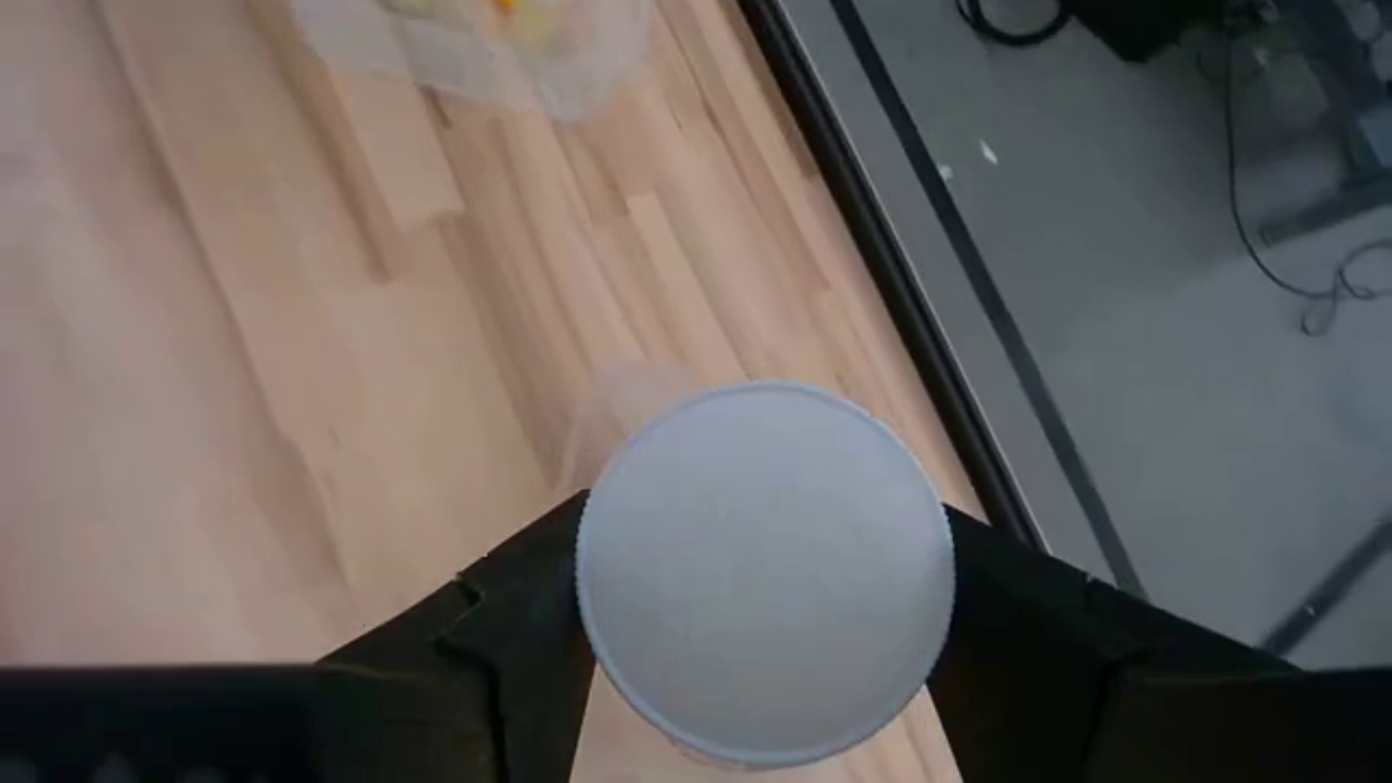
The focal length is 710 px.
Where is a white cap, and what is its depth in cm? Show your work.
Pixel: (766, 553)
Opposite edges: (654, 425), (880, 726)
Size in pixels = √((880 - 654)² + (726 - 425)²) = 376 px
Real size ≈ 4.3 cm
Distance = focal length × real size / size in pixels = 710 × 4.3 / 376 = 8.1 cm
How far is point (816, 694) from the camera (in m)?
0.079
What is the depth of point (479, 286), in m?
0.410
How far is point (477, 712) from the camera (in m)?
0.056
